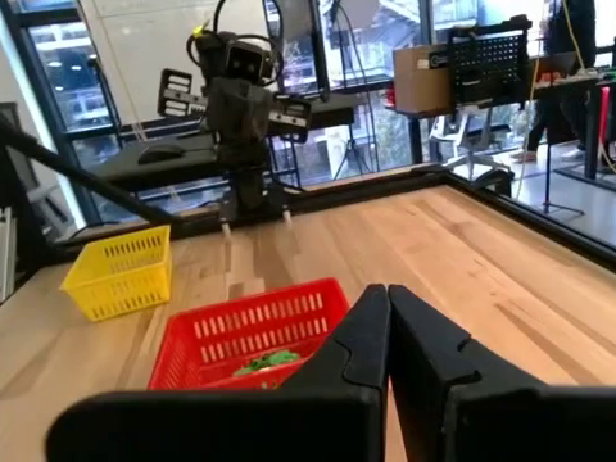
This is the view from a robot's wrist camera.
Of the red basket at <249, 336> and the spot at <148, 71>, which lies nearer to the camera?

red basket at <249, 336>

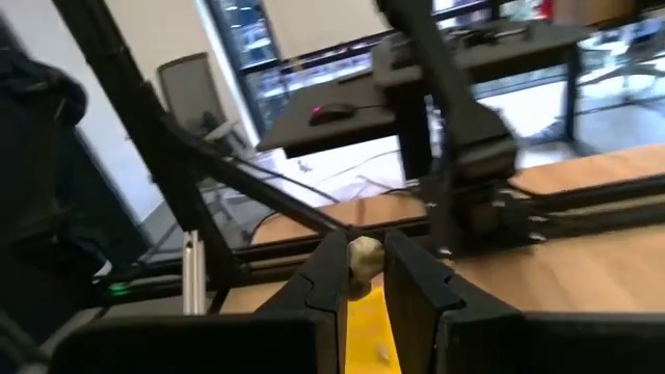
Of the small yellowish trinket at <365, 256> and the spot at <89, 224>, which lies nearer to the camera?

small yellowish trinket at <365, 256>

